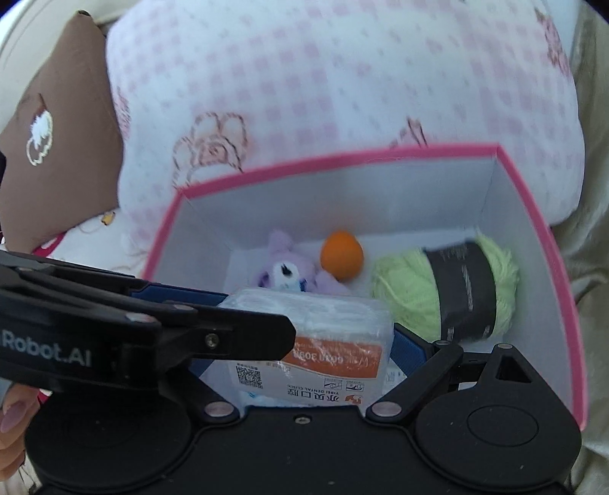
Question: Could you estimate how far point (473, 343) is from the camera? No need to be exact. Write numbers in words.
Answer: eight inches

Question: I need the actual distance from point (284, 142) to point (473, 343), not the on-screen one. No need to be exact. Write numbers in words.
Answer: ten inches

Question: Which one's further back, point (510, 337) or point (321, 58)?
Answer: point (321, 58)

Question: What is the distance between the camera and point (284, 142)? No need to be exact. Write numbers in words.
Answer: ten inches

Question: 20 inches — is point (268, 22) closer than that to the camera? Yes or no?
Answer: yes

Question: What's the length of the vector from point (268, 22) to point (321, 58)? No need to be exact. Write numbers in words.
Answer: three inches

Question: how far away is point (358, 137) from point (510, 337)
No need to be exact. Write numbers in words.
Answer: nine inches

